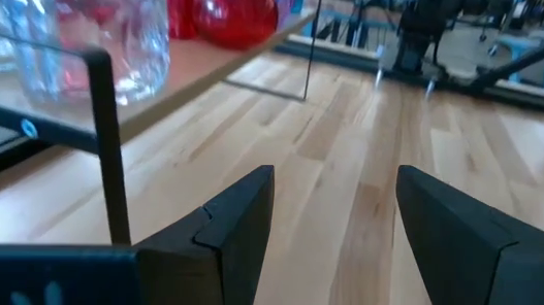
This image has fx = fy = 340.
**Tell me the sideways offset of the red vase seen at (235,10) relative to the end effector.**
Left by 6.5 cm.

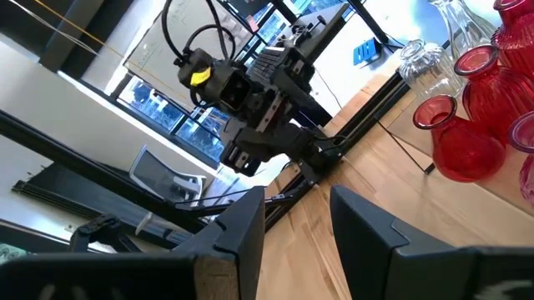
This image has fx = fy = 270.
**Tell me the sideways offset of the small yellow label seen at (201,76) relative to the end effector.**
Left by 10.7 cm.

